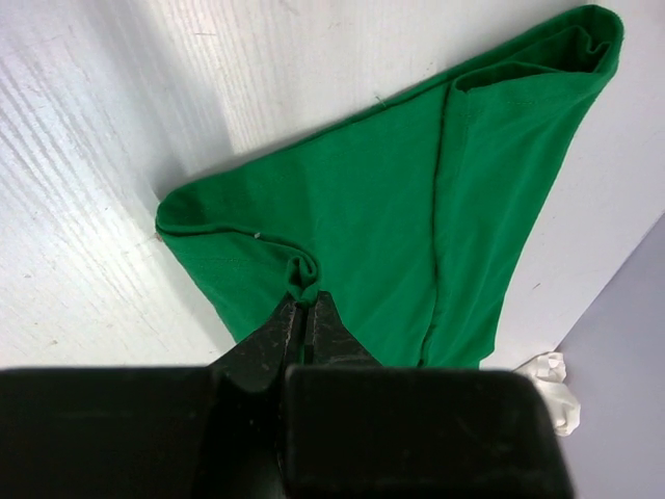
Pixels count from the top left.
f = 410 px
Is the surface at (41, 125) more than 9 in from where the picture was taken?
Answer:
no
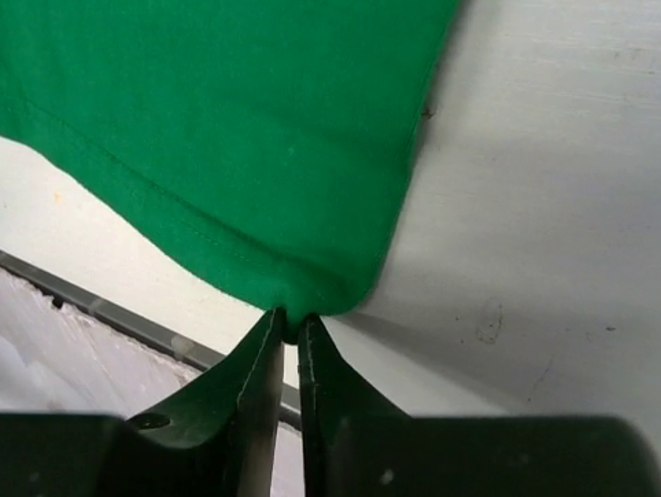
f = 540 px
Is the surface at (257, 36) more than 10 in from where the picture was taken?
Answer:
no
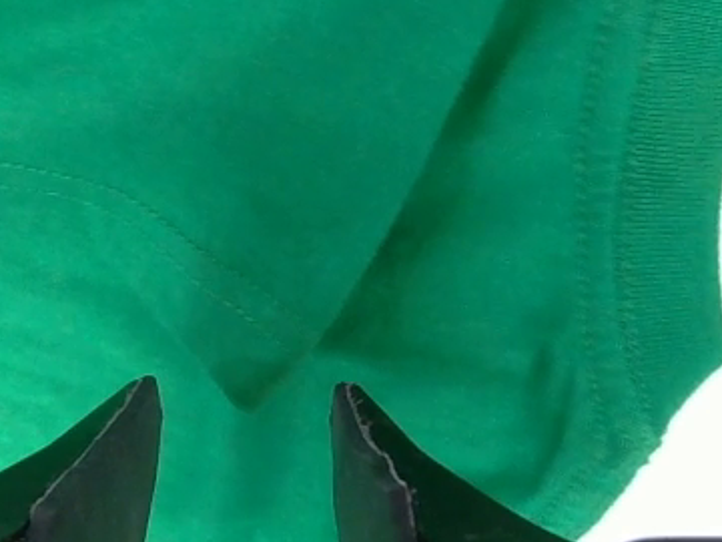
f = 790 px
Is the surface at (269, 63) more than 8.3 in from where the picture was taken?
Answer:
no
